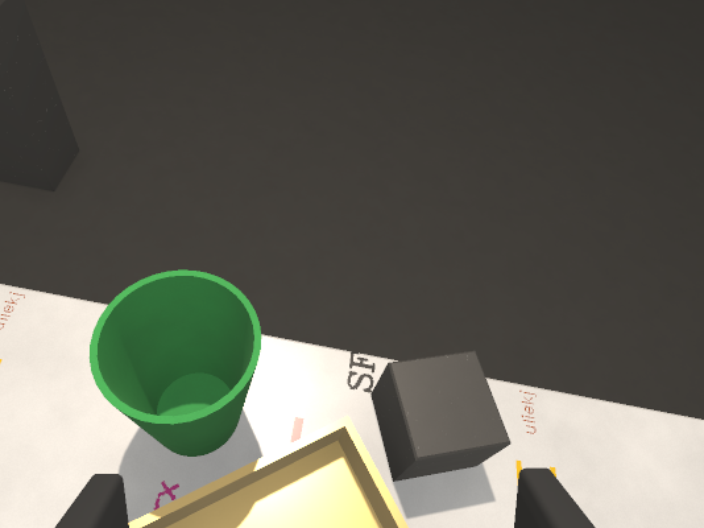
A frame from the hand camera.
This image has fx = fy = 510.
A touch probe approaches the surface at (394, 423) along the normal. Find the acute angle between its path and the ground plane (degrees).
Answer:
Roughly 0°.
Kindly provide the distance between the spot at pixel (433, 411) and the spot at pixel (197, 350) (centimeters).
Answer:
Roughly 12.7 cm.
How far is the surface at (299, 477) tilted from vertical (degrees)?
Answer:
Roughly 90°.
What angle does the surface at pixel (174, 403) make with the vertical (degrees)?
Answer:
Roughly 90°.
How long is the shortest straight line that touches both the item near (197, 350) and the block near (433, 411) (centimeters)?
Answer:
Roughly 7.0 cm.
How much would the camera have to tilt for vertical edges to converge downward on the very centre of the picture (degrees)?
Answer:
Roughly 35°.
